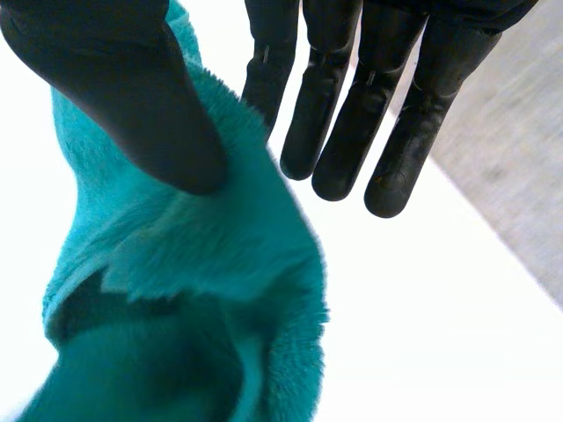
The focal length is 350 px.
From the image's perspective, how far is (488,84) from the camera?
1.954 feet

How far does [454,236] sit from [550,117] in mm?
240

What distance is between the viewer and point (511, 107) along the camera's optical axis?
580 mm

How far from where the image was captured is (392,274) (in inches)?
18.22

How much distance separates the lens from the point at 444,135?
661 millimetres

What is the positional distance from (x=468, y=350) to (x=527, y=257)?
0.878ft

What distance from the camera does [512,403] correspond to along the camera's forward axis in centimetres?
43.3

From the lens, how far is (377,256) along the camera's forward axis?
46.7 centimetres

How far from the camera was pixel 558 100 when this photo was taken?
0.538 m

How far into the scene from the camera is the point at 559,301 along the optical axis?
0.589 metres

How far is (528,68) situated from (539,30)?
55mm

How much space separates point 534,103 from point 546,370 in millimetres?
411

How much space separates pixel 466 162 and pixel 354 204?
295mm

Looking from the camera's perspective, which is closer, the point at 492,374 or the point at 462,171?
the point at 492,374

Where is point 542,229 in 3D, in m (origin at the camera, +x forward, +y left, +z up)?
(0.585, -0.450, -0.036)

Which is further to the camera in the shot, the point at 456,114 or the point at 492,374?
the point at 456,114

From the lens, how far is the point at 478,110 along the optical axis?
61.4 centimetres

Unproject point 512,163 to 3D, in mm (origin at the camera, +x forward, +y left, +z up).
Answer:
(595, -406, 77)

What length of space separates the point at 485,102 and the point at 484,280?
31.0 centimetres

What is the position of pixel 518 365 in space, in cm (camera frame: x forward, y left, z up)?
(47.5, -33.3, -21.8)
